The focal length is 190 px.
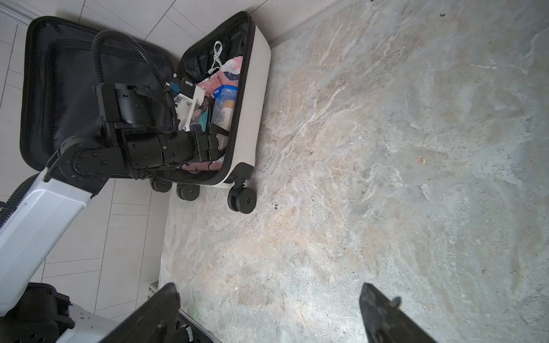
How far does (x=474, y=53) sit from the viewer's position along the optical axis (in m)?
0.256

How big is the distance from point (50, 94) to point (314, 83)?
2.254 ft

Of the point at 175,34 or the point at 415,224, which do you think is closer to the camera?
the point at 415,224

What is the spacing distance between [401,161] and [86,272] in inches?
36.39

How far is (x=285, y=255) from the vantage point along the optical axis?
399mm

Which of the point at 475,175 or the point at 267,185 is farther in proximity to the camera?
the point at 267,185

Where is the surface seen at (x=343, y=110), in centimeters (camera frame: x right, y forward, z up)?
(14.8, 35.9, 12.9)

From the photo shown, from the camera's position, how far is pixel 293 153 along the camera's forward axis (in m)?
0.417

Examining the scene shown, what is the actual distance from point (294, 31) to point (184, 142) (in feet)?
1.201

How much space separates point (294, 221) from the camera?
1.298ft

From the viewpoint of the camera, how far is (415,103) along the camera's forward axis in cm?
29.0

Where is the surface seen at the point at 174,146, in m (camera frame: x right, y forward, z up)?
(-0.163, 0.350, 0.065)

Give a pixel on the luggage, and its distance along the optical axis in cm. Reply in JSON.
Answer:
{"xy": [256, 89], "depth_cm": 43.0}

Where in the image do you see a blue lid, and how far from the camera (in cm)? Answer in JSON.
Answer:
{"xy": [228, 91], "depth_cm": 41.5}

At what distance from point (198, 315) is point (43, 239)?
0.421 meters

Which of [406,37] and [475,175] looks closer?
[475,175]

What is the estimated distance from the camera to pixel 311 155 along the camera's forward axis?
389 mm

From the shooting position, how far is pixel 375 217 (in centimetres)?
30.4

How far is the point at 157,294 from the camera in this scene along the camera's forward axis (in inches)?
3.28
